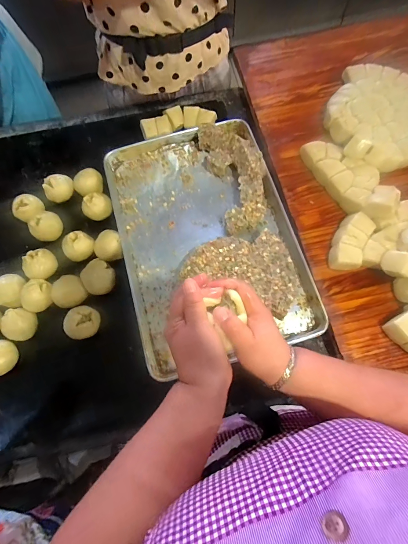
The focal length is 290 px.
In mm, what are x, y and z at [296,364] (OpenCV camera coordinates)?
(109, 110, 345)

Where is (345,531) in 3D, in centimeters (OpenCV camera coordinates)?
(8.4, 15.5, 17.4)

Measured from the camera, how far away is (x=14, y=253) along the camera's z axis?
808 mm

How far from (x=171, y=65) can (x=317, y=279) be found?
644 millimetres

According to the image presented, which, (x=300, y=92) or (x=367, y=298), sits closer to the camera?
(x=367, y=298)

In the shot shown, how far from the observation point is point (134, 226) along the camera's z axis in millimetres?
762

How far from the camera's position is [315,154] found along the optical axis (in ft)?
2.344

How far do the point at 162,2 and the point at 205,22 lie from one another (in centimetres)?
13.1

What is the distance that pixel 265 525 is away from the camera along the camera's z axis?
196 millimetres

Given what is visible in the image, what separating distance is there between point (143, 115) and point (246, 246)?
57.5 centimetres

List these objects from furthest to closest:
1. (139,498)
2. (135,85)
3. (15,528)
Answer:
(135,85) → (15,528) → (139,498)

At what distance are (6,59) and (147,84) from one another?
16.25 inches

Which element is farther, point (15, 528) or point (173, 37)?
point (173, 37)

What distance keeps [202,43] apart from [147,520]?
3.114ft

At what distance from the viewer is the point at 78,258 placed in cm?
71.4

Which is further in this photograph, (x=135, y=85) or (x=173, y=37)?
(x=135, y=85)

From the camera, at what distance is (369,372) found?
335 mm

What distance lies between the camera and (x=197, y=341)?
31.3cm

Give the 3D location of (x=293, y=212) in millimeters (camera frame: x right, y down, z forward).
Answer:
(221, -146, 721)

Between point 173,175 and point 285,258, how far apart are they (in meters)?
0.385

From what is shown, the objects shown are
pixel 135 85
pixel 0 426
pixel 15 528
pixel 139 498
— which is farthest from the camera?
pixel 135 85

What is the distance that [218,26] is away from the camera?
0.768m

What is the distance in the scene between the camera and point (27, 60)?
0.878 meters
